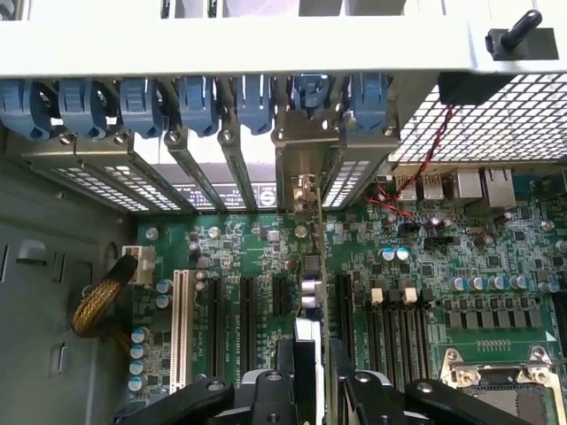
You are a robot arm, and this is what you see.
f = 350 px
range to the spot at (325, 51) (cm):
9.4
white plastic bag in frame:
No.
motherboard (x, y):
(425, 266)
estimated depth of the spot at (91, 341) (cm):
18.9
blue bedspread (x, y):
Blue bedspread not visible.
